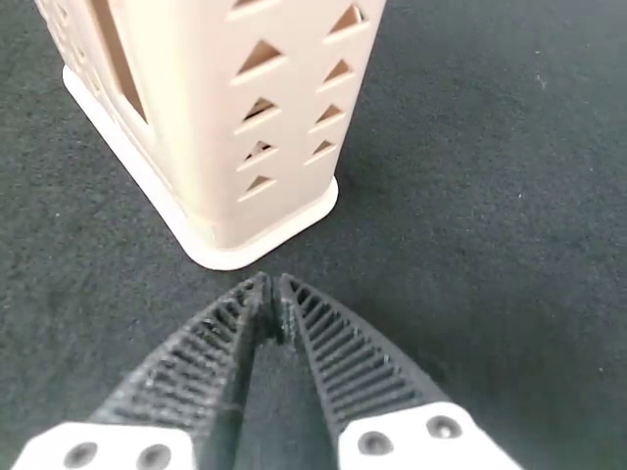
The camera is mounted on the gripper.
[INFO] deeper object, the spot at pixel <107, 36> vs the spot at pixel <513, 82>: spot at pixel <513, 82>
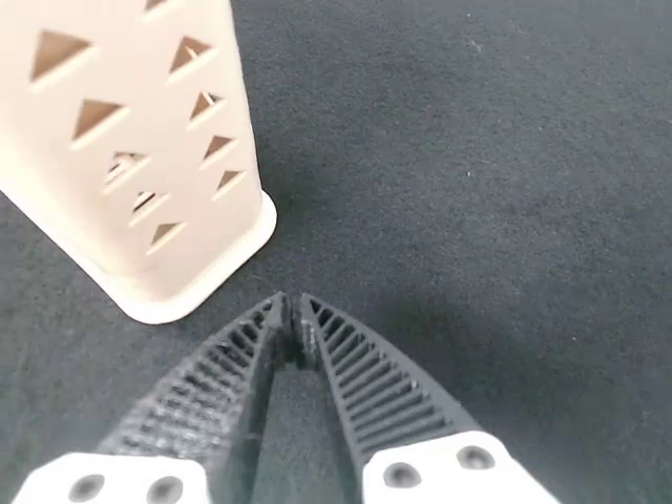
[INFO] deeper object, the spot at pixel <581, 476> vs the spot at pixel <61, 330>: spot at pixel <61, 330>
